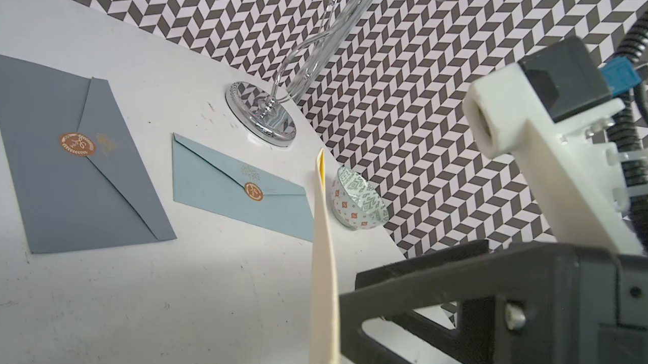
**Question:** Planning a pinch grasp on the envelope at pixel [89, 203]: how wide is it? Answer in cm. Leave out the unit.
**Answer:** 11.9

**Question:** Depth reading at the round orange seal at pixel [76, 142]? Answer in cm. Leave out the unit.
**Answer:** 33.2

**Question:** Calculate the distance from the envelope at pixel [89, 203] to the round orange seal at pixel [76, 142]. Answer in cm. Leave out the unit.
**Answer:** 7.3

